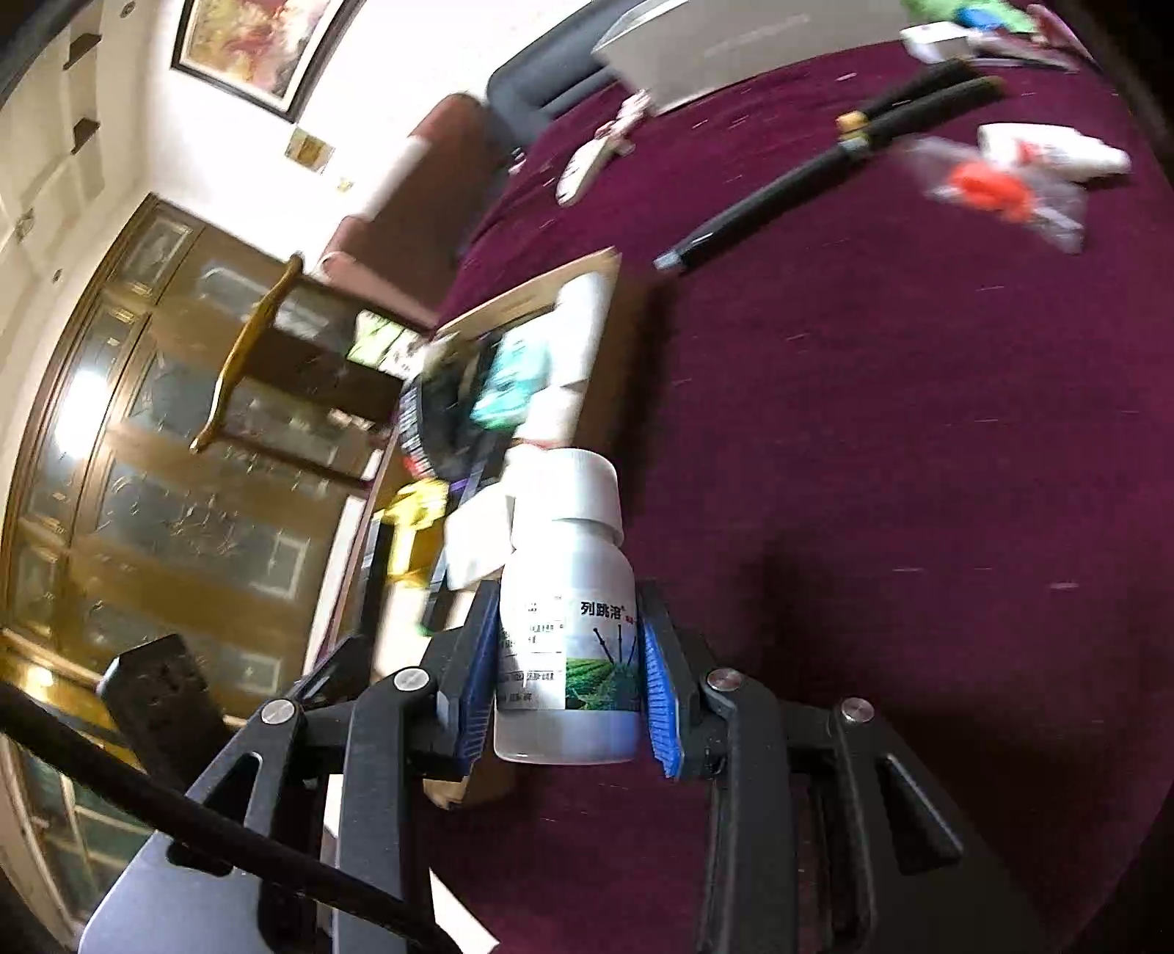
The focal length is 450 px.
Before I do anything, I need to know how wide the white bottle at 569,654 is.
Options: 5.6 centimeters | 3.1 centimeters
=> 3.1 centimeters
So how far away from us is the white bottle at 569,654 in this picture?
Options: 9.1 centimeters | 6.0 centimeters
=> 9.1 centimeters
